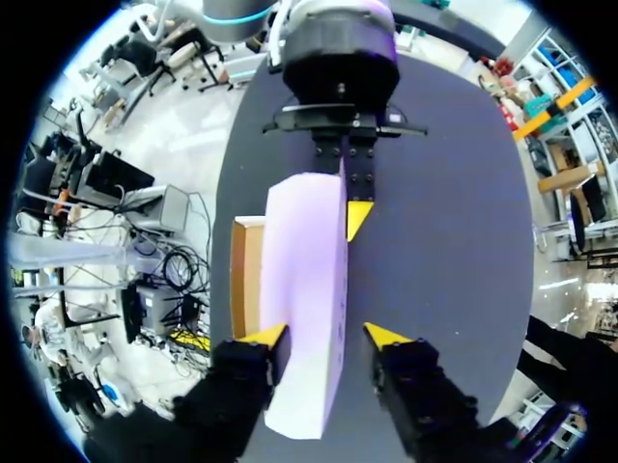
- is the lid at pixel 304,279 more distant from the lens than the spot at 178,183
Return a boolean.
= false
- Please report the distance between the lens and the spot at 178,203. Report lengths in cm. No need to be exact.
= 86
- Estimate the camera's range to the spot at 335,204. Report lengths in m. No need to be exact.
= 0.12
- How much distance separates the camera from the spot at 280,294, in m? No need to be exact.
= 0.13
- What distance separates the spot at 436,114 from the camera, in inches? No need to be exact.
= 12
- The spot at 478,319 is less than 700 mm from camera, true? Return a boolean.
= true
